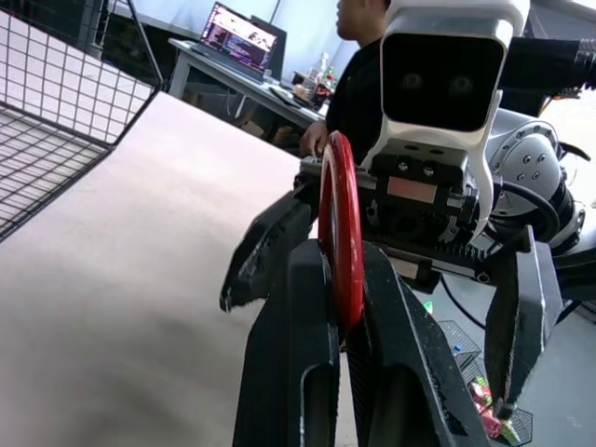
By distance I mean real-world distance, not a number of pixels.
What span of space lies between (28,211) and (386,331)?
0.224m

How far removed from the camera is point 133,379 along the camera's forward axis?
14.7cm

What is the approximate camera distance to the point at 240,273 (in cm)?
11.4

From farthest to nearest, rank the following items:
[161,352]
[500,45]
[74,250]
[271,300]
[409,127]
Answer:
[74,250]
[161,352]
[409,127]
[500,45]
[271,300]

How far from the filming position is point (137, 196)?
0.901 ft

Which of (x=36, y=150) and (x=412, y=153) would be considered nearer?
(x=412, y=153)

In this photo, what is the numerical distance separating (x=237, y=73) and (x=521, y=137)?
125.8 centimetres

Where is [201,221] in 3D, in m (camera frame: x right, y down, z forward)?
(-0.075, -0.003, 0.285)

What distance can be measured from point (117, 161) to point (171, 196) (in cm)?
5.8

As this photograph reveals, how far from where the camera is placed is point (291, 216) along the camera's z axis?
0.142 meters

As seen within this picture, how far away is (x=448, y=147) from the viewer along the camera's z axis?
140 millimetres

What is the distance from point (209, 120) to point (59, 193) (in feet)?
1.138

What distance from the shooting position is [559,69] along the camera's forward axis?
114 mm

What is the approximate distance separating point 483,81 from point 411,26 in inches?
1.14

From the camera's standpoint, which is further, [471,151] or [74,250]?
[74,250]

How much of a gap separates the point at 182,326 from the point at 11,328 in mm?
69

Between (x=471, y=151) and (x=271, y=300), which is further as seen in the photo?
(x=471, y=151)

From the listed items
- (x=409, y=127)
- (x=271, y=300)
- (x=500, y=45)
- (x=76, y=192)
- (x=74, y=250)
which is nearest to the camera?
(x=271, y=300)

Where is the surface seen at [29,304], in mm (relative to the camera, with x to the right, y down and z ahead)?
(-118, 35, 159)

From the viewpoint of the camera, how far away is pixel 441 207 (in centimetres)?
14.0

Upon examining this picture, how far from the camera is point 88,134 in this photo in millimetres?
313

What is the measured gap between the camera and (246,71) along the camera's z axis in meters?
1.427

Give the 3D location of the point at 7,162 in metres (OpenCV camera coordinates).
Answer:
(-0.190, -0.041, 0.237)
